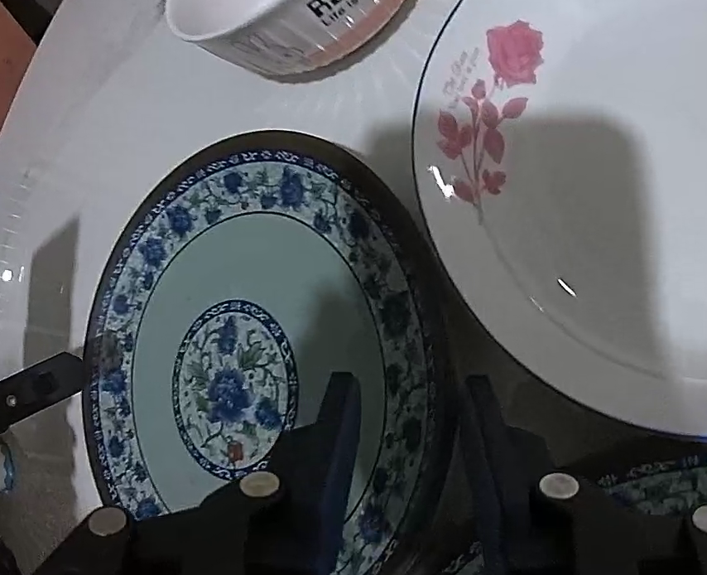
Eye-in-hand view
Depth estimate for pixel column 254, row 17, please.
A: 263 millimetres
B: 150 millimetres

B

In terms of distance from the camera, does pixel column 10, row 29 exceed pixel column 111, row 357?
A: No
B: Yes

B

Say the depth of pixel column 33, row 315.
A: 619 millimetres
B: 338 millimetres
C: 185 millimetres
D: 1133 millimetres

B

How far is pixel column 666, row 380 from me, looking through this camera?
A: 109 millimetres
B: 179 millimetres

A

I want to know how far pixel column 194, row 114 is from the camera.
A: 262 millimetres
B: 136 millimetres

A

